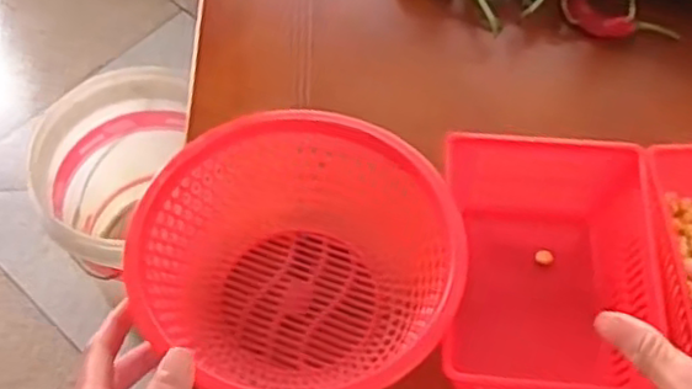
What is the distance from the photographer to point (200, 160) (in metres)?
0.461

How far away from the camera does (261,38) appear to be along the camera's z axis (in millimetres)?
610

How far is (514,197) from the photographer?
0.490 meters

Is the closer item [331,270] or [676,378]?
[676,378]

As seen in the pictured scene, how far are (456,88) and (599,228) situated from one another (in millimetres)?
180

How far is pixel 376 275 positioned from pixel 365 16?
0.824ft

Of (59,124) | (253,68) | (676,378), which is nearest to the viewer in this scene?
(676,378)

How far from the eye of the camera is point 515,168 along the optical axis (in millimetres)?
485

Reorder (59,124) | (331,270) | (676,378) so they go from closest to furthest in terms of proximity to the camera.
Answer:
(676,378)
(331,270)
(59,124)

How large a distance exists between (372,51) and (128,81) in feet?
1.703

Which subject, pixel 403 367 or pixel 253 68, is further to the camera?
pixel 253 68

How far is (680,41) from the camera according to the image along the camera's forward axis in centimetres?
61.6

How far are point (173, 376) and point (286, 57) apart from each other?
0.316 meters

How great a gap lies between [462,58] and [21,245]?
784 mm

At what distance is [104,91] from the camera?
101.8 centimetres

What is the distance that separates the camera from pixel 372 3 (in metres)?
0.657

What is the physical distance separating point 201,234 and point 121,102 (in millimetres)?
619

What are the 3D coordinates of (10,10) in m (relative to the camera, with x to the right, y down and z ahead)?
(-0.632, -0.343, 1.461)

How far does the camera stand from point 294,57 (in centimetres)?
61.2

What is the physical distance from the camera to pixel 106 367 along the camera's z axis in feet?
1.289

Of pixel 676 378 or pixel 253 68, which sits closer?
pixel 676 378

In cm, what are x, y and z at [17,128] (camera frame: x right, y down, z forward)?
(-57.5, -11.4, 134.5)

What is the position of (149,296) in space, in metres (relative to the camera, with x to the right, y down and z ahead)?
(-0.106, 0.055, 0.411)
